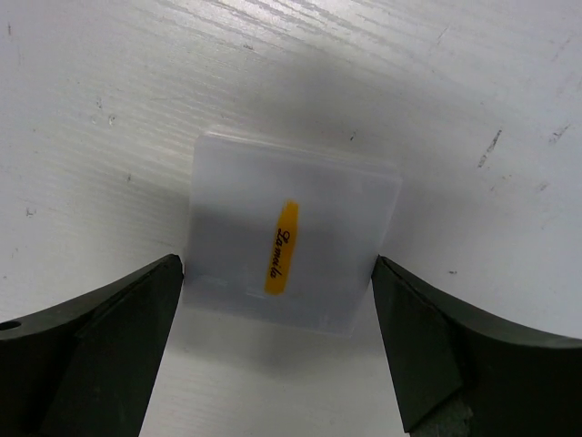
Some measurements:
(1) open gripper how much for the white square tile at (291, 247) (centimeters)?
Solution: 7.7 centimeters
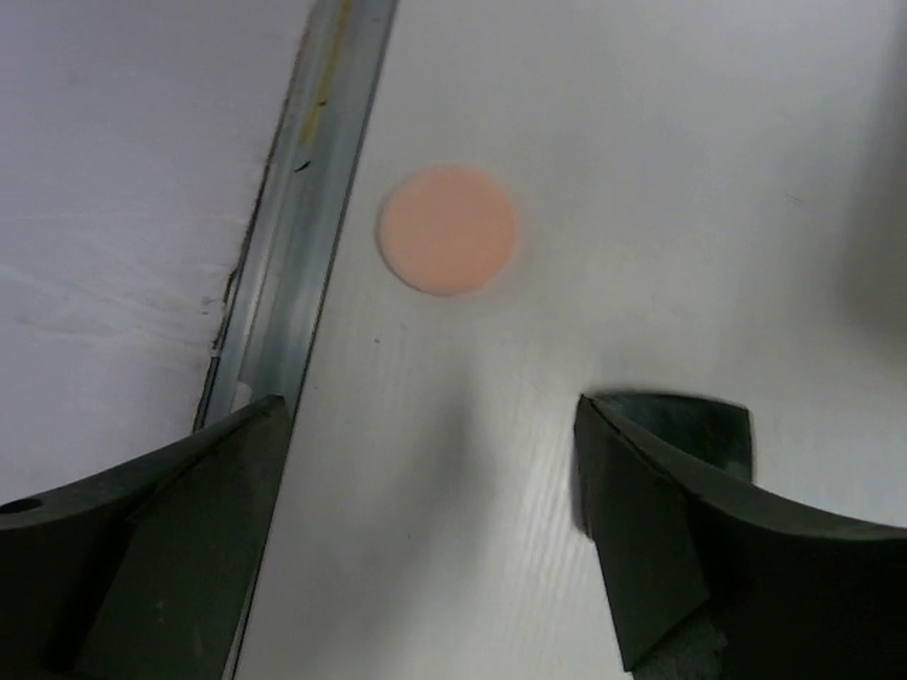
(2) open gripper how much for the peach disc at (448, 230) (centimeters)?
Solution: 6.2 centimeters
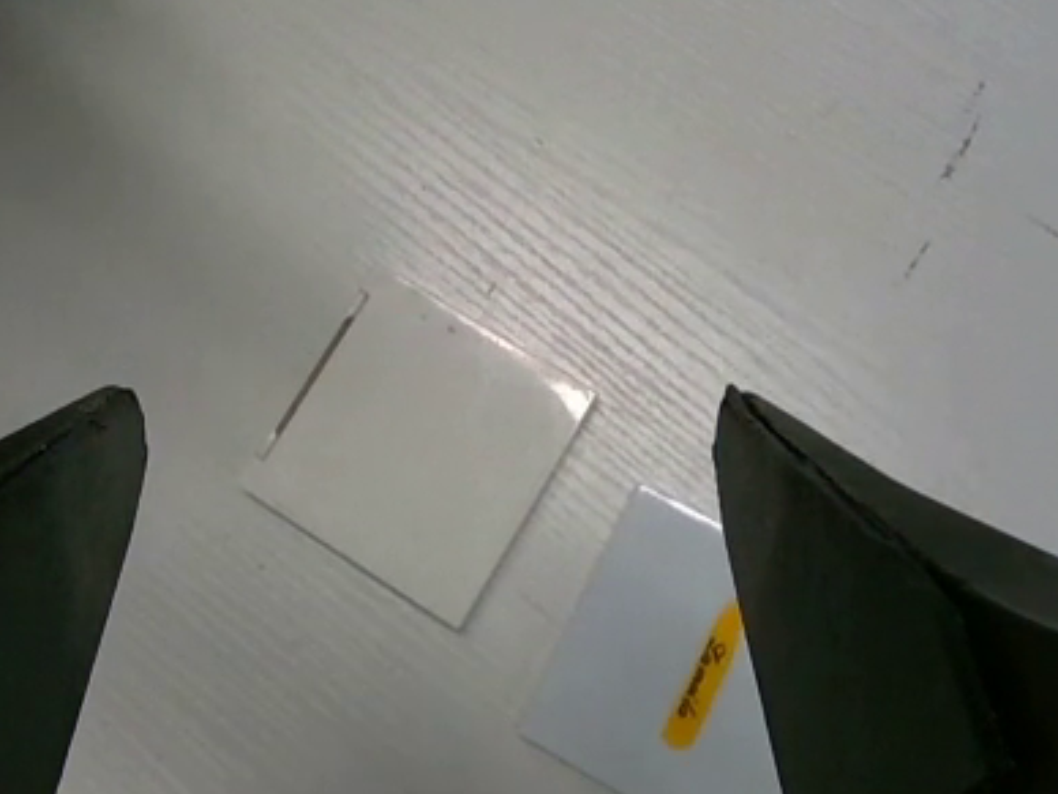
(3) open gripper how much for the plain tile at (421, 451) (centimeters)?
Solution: 7.6 centimeters
